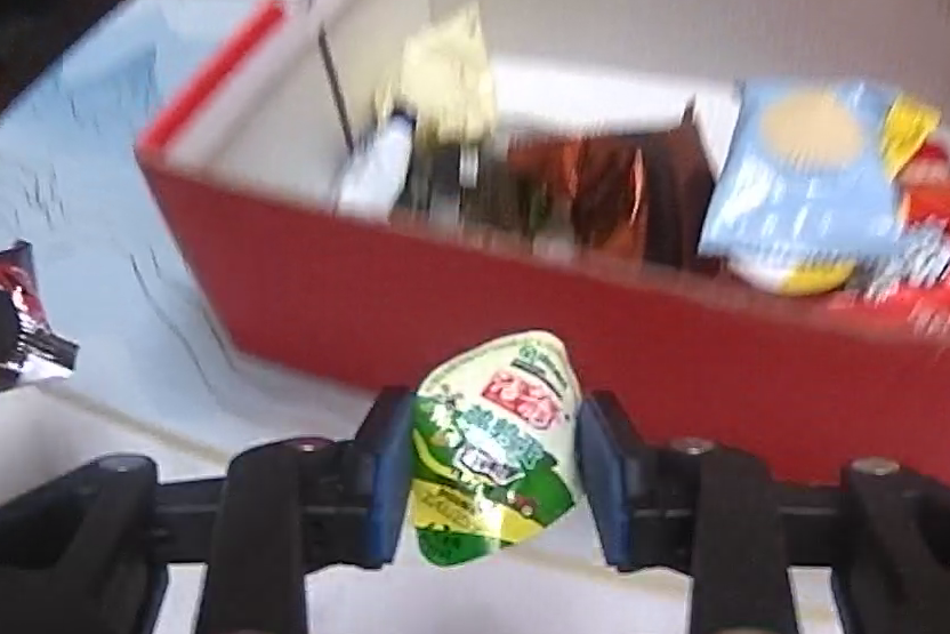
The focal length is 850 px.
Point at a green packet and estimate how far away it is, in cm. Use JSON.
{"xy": [498, 444], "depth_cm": 13.8}
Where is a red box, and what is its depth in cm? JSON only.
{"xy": [635, 359], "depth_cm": 22.1}
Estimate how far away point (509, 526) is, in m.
0.135
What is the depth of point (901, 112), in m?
0.287
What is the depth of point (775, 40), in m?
0.373
